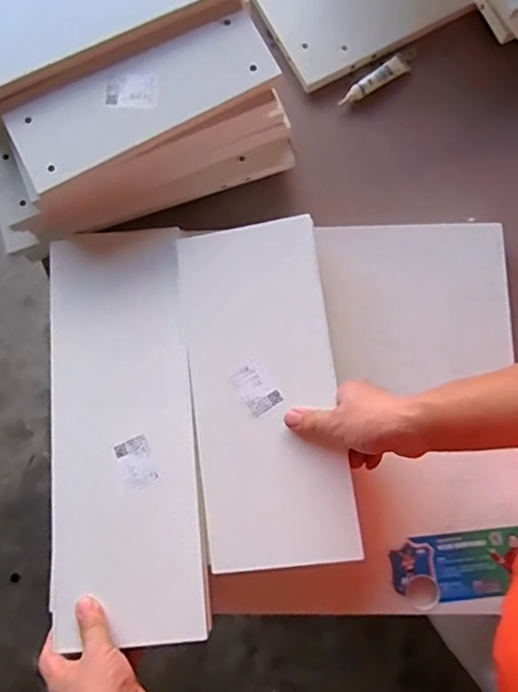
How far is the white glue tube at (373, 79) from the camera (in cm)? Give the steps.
Endpoints: (337, 103), (409, 62)
Real size ≈ 11.6 cm
Apparent size = sqrt((409 - 337)^2 + (103 - 62)^2) = 83 px
Focal length ≈ 540 px
Depth = focal length * real size / apparent size = 540 * 11.6 / 83 = 75.5 cm
